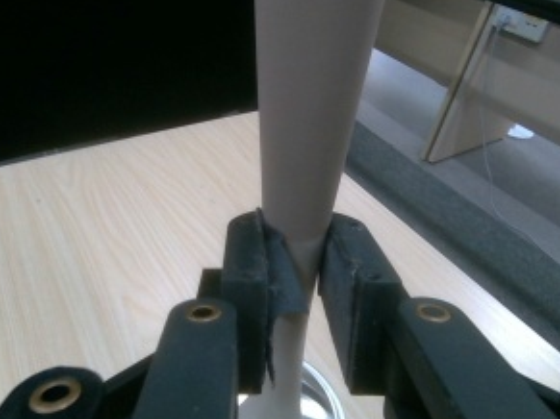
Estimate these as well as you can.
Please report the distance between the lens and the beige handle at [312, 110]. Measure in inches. about 3.0 in
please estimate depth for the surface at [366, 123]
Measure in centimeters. about 214.1 cm
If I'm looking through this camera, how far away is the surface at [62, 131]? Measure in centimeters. about 59.2 cm
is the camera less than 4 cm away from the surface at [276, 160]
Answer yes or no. no
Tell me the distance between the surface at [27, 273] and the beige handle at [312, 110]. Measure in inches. about 17.3 in
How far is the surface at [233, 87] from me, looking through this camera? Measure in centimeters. about 71.1 cm
